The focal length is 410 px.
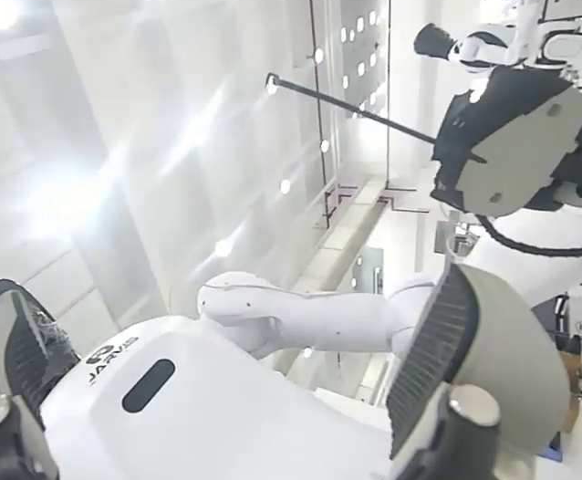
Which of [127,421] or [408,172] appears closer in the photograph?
[127,421]

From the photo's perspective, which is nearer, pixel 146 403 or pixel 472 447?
pixel 472 447

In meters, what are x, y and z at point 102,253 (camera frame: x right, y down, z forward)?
(-2.015, 0.146, 4.034)

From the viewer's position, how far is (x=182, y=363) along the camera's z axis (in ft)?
1.361

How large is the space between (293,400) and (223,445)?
0.284 ft

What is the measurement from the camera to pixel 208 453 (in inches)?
13.62

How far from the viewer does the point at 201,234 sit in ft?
17.493

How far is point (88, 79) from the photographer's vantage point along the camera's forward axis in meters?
3.453

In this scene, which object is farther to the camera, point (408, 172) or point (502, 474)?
point (408, 172)

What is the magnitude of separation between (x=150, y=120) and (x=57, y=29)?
4.186ft

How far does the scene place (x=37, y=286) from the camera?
10.044 feet

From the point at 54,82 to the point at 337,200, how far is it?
569.3 centimetres

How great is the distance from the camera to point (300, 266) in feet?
24.761

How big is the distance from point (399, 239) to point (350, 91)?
2.811 meters

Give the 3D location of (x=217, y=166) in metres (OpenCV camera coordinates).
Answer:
(-1.035, -0.969, 5.445)

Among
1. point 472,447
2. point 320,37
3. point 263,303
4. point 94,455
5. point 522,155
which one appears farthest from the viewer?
point 320,37

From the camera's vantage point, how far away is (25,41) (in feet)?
10.101

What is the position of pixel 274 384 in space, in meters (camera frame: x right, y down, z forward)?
(-0.021, 0.153, 0.422)

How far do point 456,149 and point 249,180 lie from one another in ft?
19.888

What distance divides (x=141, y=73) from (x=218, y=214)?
6.854 ft

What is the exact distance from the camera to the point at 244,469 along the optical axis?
33.9 centimetres

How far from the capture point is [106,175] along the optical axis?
374.4 cm

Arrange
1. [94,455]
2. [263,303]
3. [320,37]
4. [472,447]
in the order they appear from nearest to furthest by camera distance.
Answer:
[472,447], [94,455], [263,303], [320,37]
